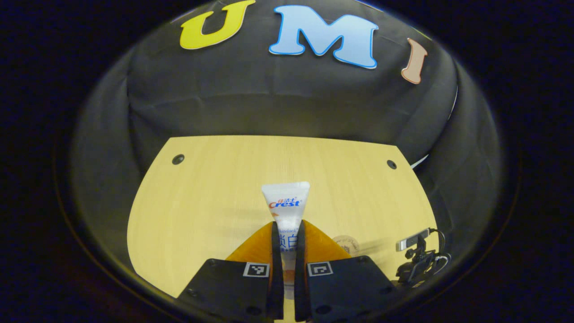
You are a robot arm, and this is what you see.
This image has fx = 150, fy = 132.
Prompt: Along the viewing direction, how far away is the wooden table at pixel (210, 188) (centimetres)? No need to be exact.
Response: 41 centimeters.

Prompt: how far away is the surface at (366, 75) from the camera in this shot
I need it in centimetres. No need to be exact.
Response: 42 centimeters.

Prompt: depth check: the surface at (367, 224) vs the white toothpaste tube at pixel (285, 204), which is farther
Response: The surface at (367, 224).

